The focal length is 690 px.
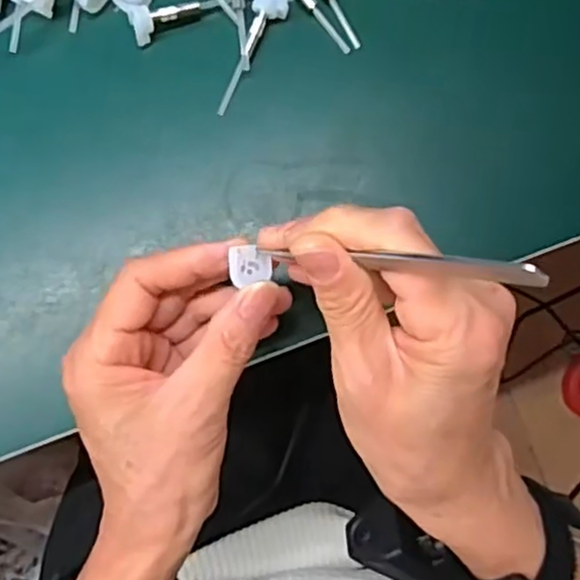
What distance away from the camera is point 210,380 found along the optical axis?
268 millimetres

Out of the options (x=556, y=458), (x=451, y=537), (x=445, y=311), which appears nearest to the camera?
(x=445, y=311)

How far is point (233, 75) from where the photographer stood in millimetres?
345

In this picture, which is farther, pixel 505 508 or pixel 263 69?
pixel 263 69

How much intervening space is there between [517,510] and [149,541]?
14.2 centimetres

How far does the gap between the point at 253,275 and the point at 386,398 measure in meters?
0.07

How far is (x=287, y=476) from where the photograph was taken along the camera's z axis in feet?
1.54

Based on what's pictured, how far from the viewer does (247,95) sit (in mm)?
345

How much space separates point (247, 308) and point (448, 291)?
0.281ft

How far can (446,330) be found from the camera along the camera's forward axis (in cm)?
21.9

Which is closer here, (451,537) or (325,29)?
(451,537)

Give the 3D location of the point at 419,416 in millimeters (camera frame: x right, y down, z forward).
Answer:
(44, 41, 234)

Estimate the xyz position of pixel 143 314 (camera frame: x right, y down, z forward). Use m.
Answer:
(-0.057, 0.009, 0.278)

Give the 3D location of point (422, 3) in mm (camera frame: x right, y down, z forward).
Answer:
(70, -152, 353)

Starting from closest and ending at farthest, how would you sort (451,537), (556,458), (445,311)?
(445,311), (451,537), (556,458)

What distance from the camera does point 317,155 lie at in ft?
1.14

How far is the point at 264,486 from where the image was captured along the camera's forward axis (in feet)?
1.53

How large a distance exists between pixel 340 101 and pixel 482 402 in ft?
0.59

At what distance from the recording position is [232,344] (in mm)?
270

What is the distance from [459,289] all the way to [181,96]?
0.20m

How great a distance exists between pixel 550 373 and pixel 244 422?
0.73 metres

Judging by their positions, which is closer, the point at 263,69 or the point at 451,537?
the point at 451,537

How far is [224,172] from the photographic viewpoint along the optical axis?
1.126 feet
